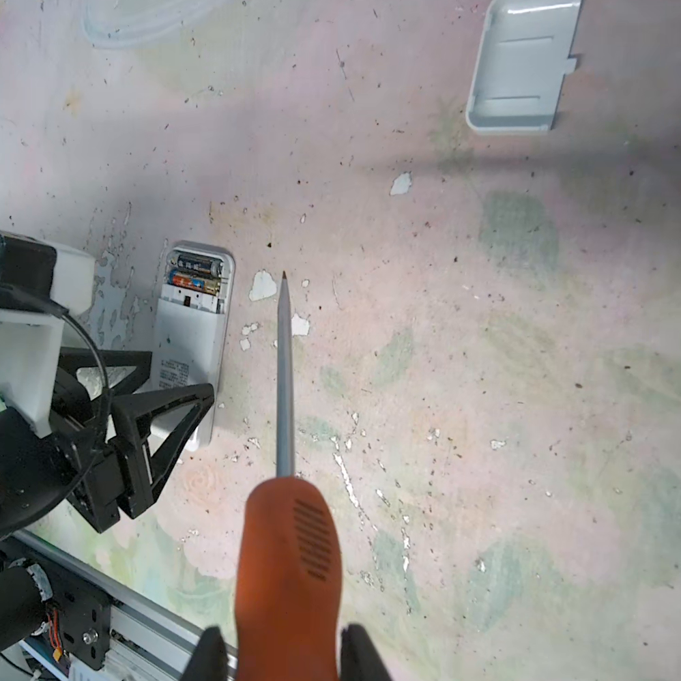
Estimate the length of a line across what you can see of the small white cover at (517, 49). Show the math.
Actual span ≈ 4.4 cm
Edge pixels: (480, 41), (578, 62)
Apparent span = √((578 − 480)² + (62 − 41)²) = 100 px
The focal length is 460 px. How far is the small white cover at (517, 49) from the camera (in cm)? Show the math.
Distance = focal length × actual span ÷ apparent span = 460 × 4.4 ÷ 100 = 20.2 cm
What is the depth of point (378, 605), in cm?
28.1
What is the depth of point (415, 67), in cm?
23.9
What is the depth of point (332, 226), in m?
0.272
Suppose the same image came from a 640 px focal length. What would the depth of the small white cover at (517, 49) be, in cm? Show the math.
Distance = focal length × actual span ÷ apparent span = 640 × 4.4 ÷ 100 = 28.2 cm
